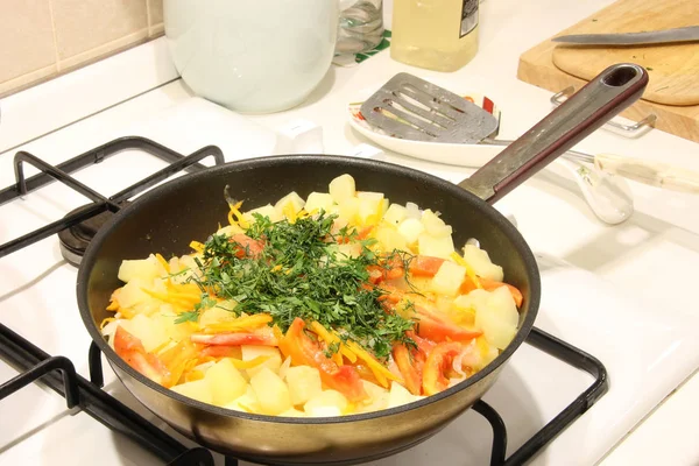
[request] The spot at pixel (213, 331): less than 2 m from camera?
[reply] Yep.
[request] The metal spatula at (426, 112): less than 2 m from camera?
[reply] Yep.
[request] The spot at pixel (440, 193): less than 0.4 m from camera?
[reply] Nope.
